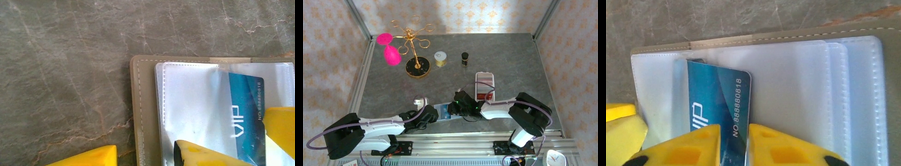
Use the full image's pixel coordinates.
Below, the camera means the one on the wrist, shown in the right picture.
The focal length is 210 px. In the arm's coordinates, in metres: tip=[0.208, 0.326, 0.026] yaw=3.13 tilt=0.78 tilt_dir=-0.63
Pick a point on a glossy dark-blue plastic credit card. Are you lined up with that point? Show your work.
Glossy dark-blue plastic credit card: pixel (719, 96)
Spot straight below the gripper: (737, 133)
Error right in the picture ~ -0.010 m
Error up in the picture ~ 0.016 m
Picture right, in the arm's axes = (cos(yaw), sin(yaw)) = (cos(3.13), sin(3.13)) = (-1.000, 0.012)
Picture up, in the arm's axes = (-sin(yaw), cos(yaw)) = (-0.012, -1.000)
Move = error right * picture right + error up * picture up = -0.010 * (-1.000, 0.012) + 0.016 * (-0.012, -1.000) = (0.010, -0.016) m
New position = tip + move = (0.208, 0.326) + (0.010, -0.016) = (0.218, 0.310) m
Distance to move = sqrt(0.010**2 + (-0.016)**2) = 0.019 m
Lined up (within 0.02 m)? 0.019 < 0.02, so yes
